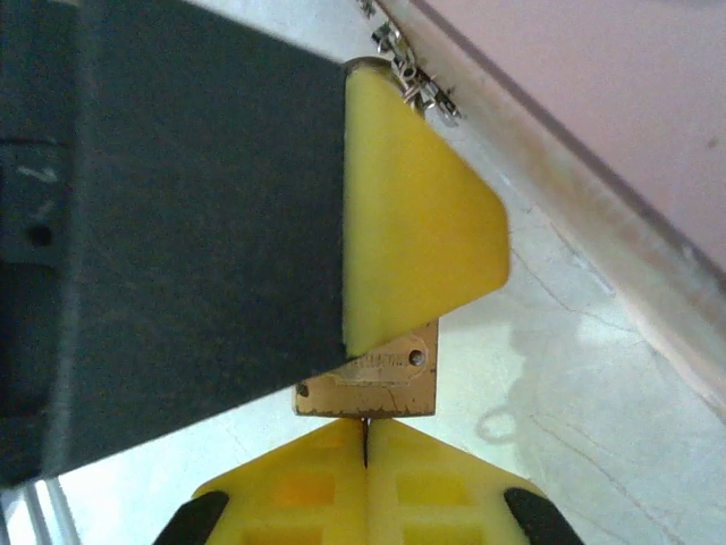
[request] am i right that the surface at <380, 215> is further from camera than the brass padlock located at <368, 386>
[reply] no
[request] am i right that the key located at <366, 441> is further from camera than the surface at <653, 123>
[reply] no
[request] am i right that the surface at <194, 102> is further from camera than the surface at <581, 116>
[reply] no
[request] am i right that the surface at <118, 495> is further from camera than the surface at <56, 223>
[reply] yes
[request] Straight-line distance, the brass padlock located at <368, 386> to the key located at <366, 441>? [centimeters] Digits only.
[reply] 1.0
[request] So how far away from us is the surface at <328, 457> in this picture? [centimeters] Digits only.
[reply] 7.4
